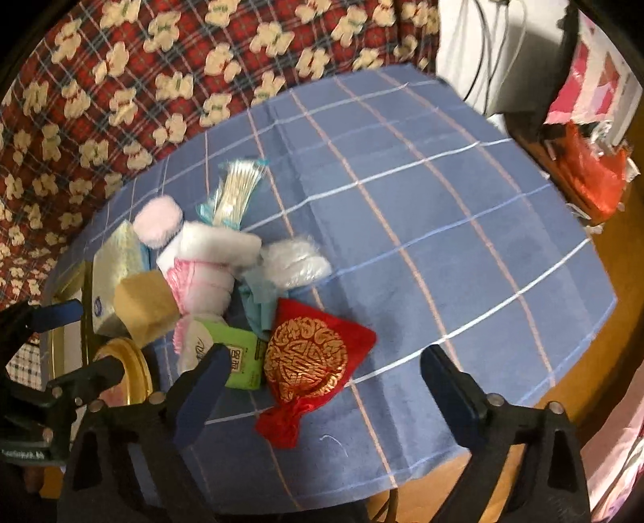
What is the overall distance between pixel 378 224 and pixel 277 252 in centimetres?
10.2

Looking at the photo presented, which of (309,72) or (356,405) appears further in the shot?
(309,72)

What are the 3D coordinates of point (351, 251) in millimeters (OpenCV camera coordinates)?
(25, -24, 233)

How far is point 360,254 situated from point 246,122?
0.330 metres

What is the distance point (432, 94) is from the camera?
30.9 centimetres

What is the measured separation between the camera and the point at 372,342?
0.178 meters

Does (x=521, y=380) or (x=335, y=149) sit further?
(x=335, y=149)

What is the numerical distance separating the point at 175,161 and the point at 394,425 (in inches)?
20.20

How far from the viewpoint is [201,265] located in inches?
8.27

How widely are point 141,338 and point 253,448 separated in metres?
0.147

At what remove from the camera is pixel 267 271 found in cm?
20.7

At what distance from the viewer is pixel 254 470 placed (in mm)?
171

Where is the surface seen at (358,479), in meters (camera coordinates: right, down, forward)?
(0.029, 0.173, 0.157)

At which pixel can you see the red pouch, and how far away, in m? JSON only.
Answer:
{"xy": [311, 364], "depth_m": 0.167}

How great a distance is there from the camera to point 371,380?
0.188 m

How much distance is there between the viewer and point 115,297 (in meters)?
0.178

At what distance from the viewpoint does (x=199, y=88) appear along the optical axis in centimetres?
30.3
